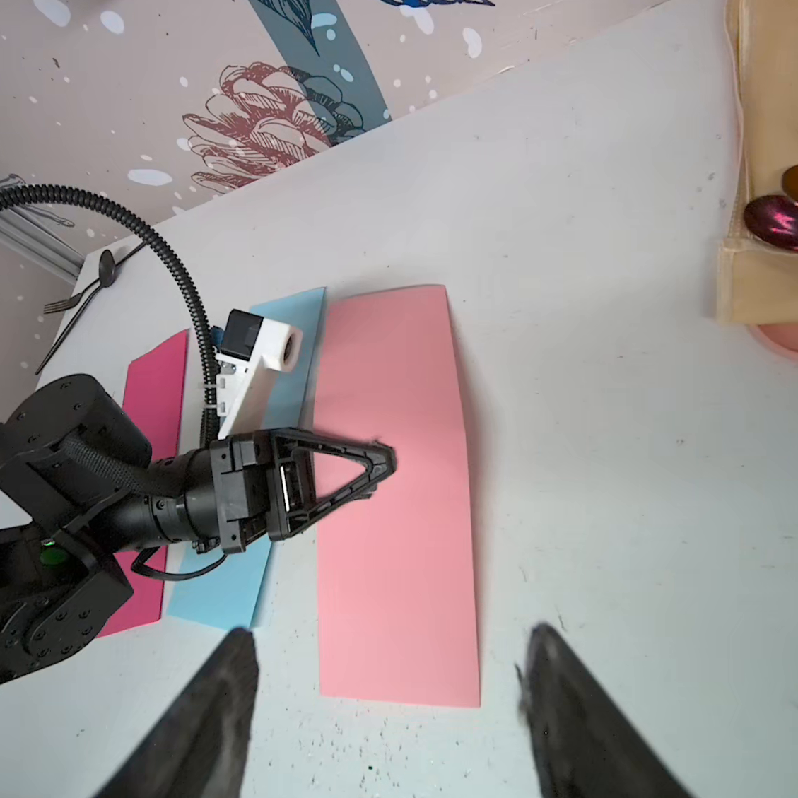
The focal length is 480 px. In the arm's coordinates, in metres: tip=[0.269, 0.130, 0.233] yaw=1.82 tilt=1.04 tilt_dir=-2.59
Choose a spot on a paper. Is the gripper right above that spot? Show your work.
Paper: at (394, 546)
Spot straight below the gripper: (572, 658)
Offset right in the picture: about -0.105 m
Offset up in the picture: about 0.064 m
Picture right, in the arm's axes = (cos(yaw), sin(yaw)) = (cos(1.82), sin(1.82)) = (-0.247, 0.969)
Picture up, in the arm's axes = (-sin(yaw), cos(yaw)) = (-0.969, -0.247)
Move = offset right * picture right + offset up * picture up = -0.105 * (-0.247, 0.969) + 0.064 * (-0.969, -0.247) = (-0.036, -0.118) m
Target = tip + move = (0.269, 0.130) + (-0.036, -0.118) = (0.233, 0.012) m
Length of the move = sqrt((-0.036)^2 + (-0.118)^2) = 0.123 m
Lined up (within 0.02 m)? 0.123 >= 0.02, so no
